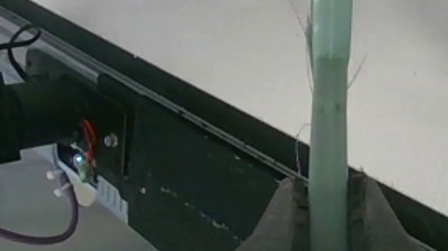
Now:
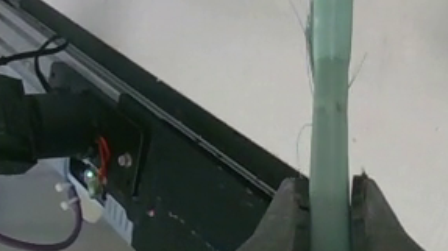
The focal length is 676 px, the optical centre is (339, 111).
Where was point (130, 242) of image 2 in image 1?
[127, 221]
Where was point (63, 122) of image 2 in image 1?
[44, 109]
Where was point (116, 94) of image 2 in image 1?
[94, 75]
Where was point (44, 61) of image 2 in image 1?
[19, 51]
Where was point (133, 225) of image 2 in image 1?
[127, 204]
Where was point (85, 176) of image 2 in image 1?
[74, 161]
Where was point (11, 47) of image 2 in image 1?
out of view
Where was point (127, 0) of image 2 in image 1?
out of view
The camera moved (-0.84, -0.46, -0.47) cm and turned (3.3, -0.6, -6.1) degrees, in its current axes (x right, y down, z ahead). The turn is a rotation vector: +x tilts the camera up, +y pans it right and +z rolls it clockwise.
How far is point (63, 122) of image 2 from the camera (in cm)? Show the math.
Same point in image 1: (44, 109)
Lens distortion: small
Corrected for the turn = (44, 109) rotated by (-3.3, 0.6, 6.1) degrees = (52, 117)
Shift in x = 52 - 63 = -11 px
Pixels from centre = 52 - 339 = -287 px
Depth = (focal length * move right - pixels from centre * move ahead) / shift = (676 * (-0.84) - (-287) * (-0.47)) / (-11) = (-567.84 - 134.89) / (-11) = -702.73 / (-11) = 63.9 cm
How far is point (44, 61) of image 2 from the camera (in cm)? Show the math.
Same point in image 1: (19, 51)
Lens distortion: small
Corrected for the turn = (19, 51) rotated by (-3.3, 0.6, 6.1) degrees = (35, 57)
Shift in x = 35 - 44 = -9 px, too small to triangulate
Estimated depth: about 74.7 cm
